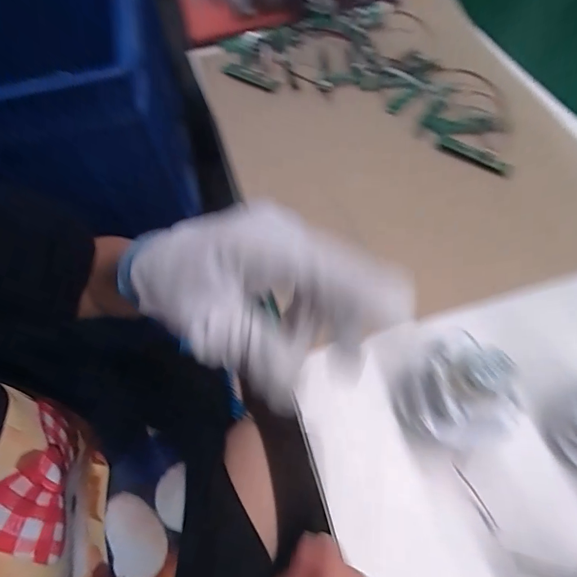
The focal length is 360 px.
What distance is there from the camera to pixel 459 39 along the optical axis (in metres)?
0.432

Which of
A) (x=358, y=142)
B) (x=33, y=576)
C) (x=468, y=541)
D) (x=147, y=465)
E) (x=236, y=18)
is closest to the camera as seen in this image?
(x=33, y=576)

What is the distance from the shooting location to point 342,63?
18.96 inches

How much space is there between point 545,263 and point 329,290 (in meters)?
0.426

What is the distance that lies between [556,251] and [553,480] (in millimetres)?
285

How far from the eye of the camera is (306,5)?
500 mm

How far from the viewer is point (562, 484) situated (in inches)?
9.75

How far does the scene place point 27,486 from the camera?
0.669 ft

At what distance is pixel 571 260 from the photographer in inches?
16.87

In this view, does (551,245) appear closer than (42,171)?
No

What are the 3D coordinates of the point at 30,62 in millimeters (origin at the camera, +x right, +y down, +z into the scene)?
(-220, -193, 305)

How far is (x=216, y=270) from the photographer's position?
152 mm

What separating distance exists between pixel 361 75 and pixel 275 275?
41.2 cm

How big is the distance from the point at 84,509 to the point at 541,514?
0.340 metres

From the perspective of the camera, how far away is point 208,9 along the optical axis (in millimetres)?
482

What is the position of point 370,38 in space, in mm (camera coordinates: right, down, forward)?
(109, -331, 473)

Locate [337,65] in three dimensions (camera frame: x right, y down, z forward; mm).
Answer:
(66, -303, 485)

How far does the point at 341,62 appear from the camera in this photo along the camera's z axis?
479mm

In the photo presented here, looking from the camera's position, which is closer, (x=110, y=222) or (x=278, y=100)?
(x=110, y=222)

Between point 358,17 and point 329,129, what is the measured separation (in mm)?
175

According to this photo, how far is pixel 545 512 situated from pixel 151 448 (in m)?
0.323

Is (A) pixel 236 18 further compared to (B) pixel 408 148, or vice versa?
(A) pixel 236 18

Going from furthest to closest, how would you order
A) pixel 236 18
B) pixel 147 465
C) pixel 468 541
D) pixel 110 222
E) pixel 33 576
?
pixel 236 18 → pixel 110 222 → pixel 147 465 → pixel 468 541 → pixel 33 576
